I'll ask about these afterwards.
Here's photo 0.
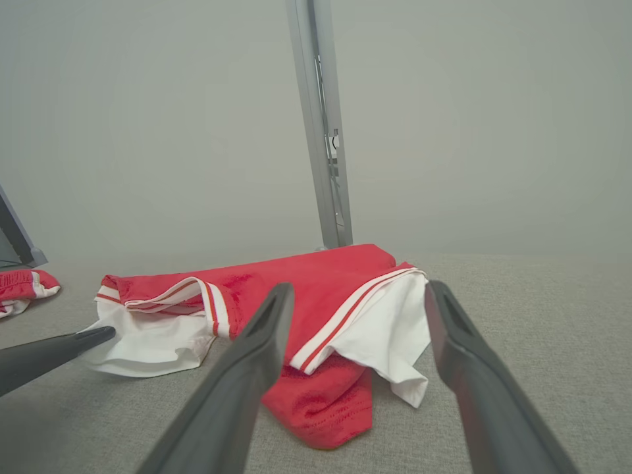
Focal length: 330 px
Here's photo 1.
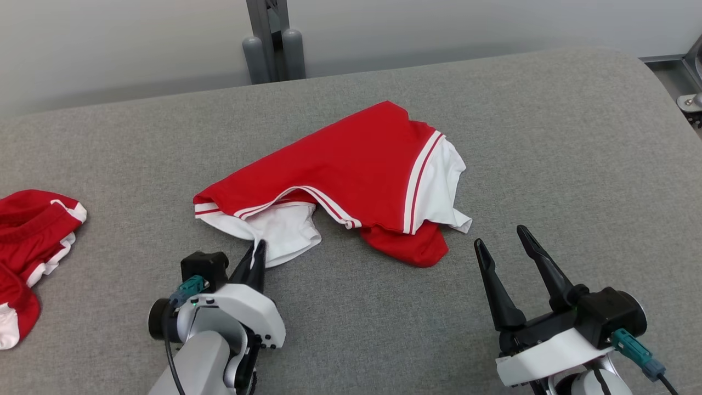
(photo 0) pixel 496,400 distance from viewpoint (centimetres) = 5.9
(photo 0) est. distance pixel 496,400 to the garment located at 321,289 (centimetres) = 22.1
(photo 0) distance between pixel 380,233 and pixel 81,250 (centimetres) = 89.0
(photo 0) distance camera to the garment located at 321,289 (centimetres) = 27.7
